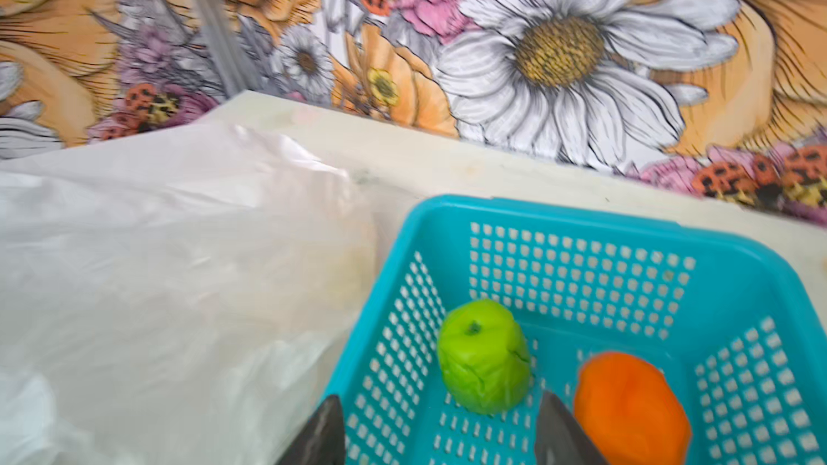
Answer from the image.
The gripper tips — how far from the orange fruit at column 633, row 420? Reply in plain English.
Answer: 18.8 cm, roughly.
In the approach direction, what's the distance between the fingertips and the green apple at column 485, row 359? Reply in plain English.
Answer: Still 11.8 cm.
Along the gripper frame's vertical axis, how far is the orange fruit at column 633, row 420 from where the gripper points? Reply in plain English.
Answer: Move the gripper 12.3 cm down.
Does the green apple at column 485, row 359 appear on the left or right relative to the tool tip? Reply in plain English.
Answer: I'm going with right.
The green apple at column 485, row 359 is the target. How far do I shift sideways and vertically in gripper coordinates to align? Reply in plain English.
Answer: It's 3.3 cm right and 11.5 cm down.
